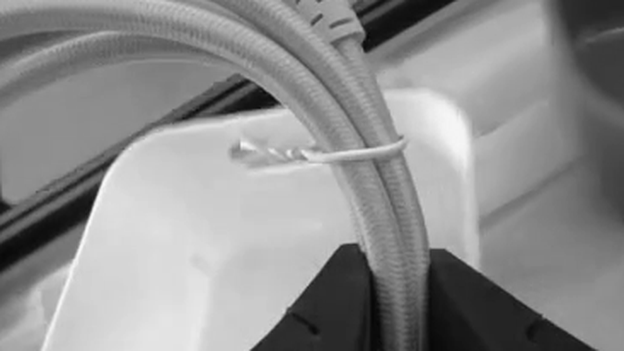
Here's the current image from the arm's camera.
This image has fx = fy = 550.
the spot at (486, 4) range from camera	12.8 inches
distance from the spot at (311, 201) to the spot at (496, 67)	5.1 inches
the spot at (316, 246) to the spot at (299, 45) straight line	6.9 inches
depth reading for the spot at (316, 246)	10.2 inches
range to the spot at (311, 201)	9.9 inches
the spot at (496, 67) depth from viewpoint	11.6 inches
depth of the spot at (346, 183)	3.7 inches
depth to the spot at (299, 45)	3.7 inches
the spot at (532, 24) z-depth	11.9 inches
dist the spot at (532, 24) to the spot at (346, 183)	10.0 inches
